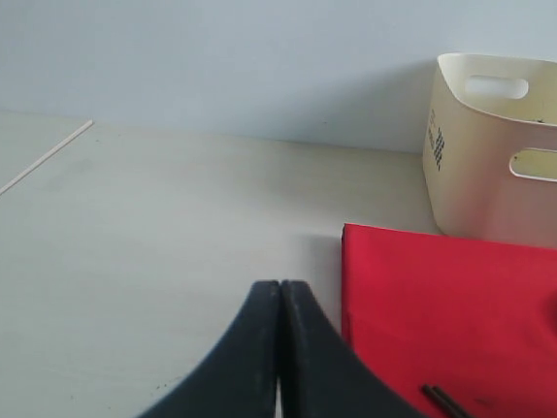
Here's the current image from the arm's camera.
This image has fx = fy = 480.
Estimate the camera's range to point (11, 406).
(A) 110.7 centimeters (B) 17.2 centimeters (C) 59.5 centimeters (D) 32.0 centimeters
D
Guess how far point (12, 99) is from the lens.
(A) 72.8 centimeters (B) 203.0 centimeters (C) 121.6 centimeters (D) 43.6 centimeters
A
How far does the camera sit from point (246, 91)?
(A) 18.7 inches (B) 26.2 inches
B
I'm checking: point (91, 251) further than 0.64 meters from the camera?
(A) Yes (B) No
B
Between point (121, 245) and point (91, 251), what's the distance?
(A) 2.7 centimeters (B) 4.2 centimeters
A
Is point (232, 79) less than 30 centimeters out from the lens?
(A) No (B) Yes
A
